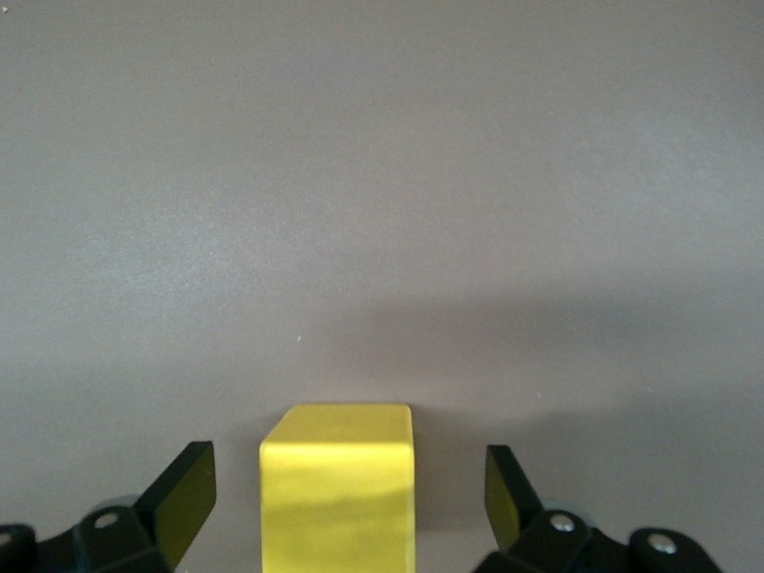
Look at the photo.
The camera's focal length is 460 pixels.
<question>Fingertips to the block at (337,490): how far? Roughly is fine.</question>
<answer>approx 2 cm</answer>
